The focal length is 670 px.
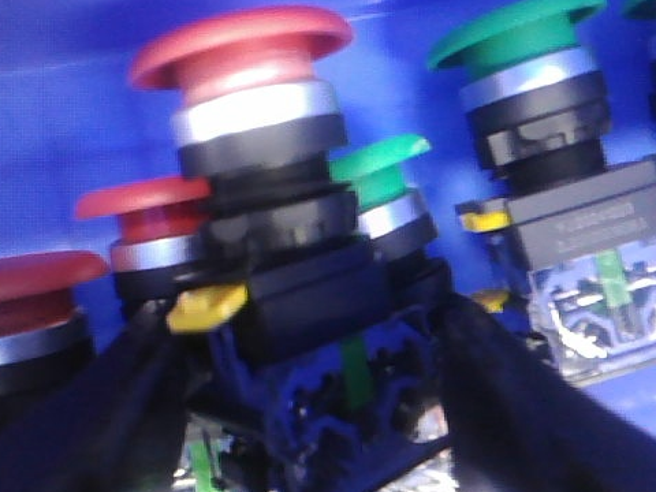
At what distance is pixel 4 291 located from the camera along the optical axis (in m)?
0.124

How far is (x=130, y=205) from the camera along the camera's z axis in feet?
0.425

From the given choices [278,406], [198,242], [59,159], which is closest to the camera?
[278,406]

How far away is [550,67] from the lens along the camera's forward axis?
0.138 metres

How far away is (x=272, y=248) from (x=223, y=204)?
0.014 m

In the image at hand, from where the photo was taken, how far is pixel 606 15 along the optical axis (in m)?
0.168

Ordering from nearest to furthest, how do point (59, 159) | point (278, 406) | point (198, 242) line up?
1. point (278, 406)
2. point (198, 242)
3. point (59, 159)

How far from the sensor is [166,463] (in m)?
0.104

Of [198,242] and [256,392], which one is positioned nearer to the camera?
[256,392]

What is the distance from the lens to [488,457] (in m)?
0.093

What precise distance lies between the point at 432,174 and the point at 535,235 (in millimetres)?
36

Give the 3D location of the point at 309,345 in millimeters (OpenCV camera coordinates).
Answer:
(-3, 16, 109)

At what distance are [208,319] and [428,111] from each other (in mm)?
89

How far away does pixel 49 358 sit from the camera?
0.131 metres

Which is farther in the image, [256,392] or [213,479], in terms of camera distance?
[213,479]

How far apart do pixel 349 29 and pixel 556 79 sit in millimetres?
48

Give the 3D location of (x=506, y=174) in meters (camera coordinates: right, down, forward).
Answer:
(0.039, -0.016, 0.146)

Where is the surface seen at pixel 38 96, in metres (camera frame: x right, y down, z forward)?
(-0.071, -0.037, 0.161)

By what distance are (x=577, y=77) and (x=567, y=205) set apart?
0.027 meters

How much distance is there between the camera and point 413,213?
14.0 centimetres

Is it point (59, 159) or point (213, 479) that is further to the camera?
point (59, 159)

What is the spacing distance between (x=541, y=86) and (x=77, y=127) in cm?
10.9

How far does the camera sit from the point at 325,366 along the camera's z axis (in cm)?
11.1
